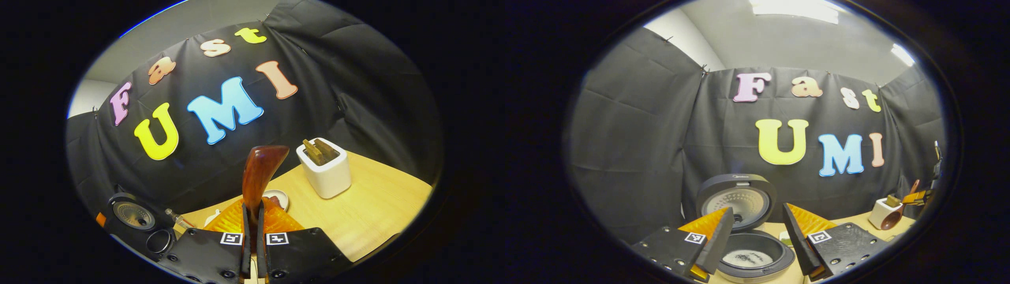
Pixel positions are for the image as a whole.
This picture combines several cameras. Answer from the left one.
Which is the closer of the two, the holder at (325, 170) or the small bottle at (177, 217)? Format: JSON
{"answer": "holder"}
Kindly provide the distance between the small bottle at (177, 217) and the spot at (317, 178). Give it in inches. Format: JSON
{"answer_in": 25.3}
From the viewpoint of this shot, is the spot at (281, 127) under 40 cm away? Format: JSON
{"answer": false}
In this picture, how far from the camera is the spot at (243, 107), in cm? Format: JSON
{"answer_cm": 67.7}
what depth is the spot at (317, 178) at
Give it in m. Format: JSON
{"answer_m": 0.319}
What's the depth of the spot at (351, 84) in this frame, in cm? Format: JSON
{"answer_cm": 48.7}
